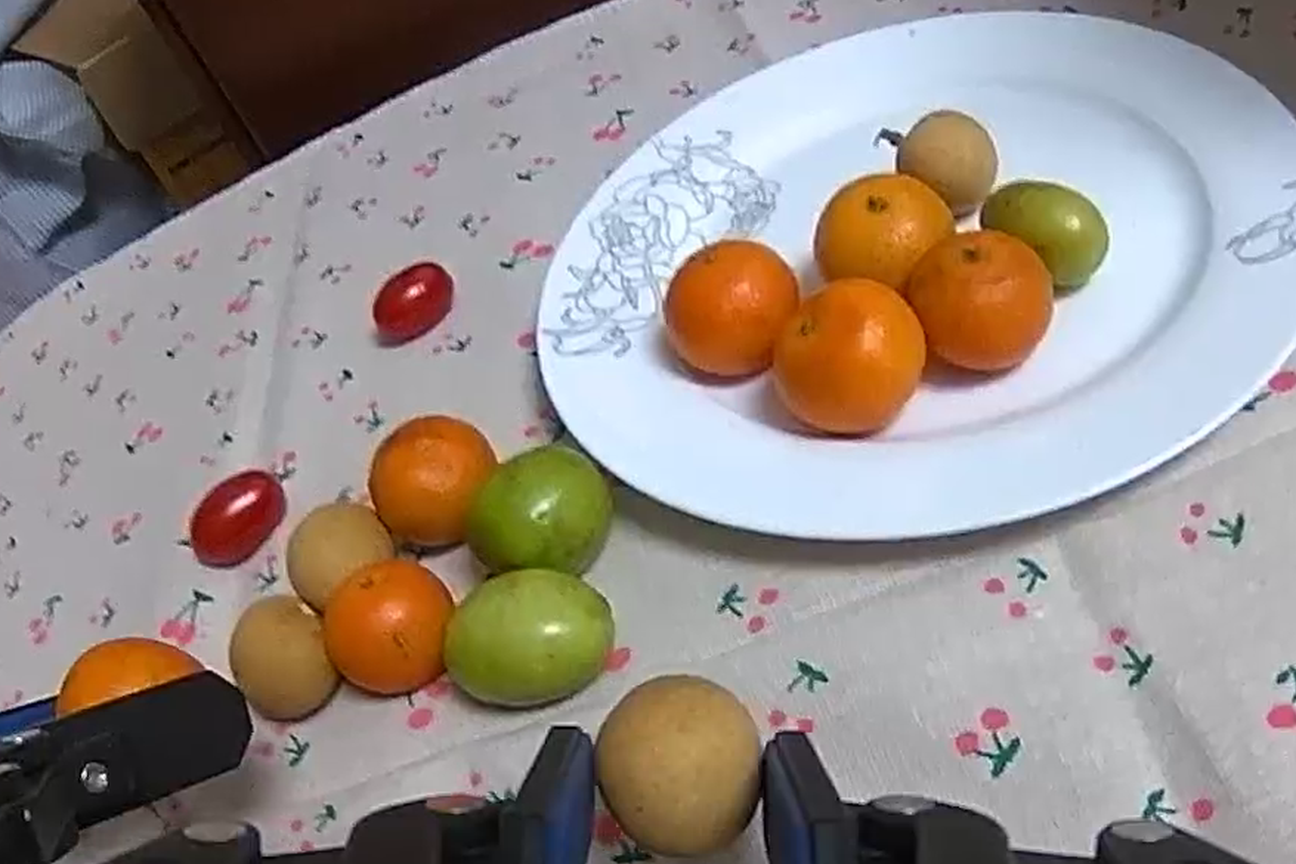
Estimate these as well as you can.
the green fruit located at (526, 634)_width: 35 millimetres
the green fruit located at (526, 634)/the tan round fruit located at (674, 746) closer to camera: The tan round fruit
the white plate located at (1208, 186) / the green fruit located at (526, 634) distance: 195 millimetres
